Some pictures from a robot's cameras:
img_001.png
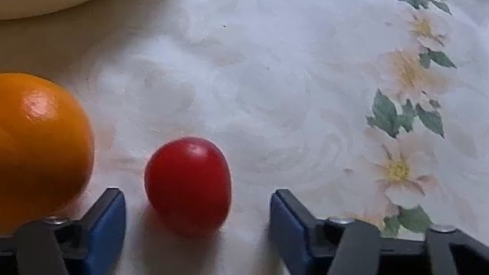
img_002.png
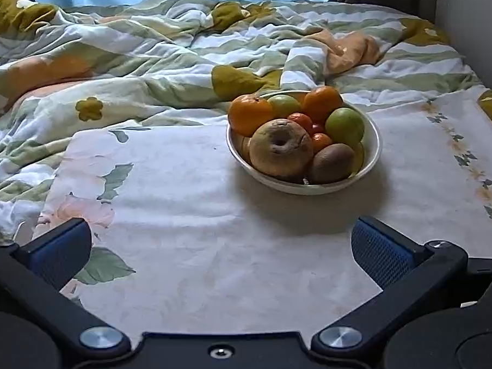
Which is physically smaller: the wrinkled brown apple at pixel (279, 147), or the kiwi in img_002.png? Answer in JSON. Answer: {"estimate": "kiwi"}
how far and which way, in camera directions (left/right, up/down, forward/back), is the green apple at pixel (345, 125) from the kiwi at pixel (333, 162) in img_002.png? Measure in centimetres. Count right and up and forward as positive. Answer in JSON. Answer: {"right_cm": 3.2, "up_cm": 4.1, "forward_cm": 5.8}
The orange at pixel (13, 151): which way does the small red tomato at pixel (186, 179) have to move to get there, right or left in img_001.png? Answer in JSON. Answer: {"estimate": "left"}
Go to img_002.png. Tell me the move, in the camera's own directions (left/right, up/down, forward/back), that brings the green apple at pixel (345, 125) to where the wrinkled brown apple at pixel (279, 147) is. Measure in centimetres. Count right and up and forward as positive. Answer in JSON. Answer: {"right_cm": -9.3, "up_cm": -2.5, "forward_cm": -5.5}
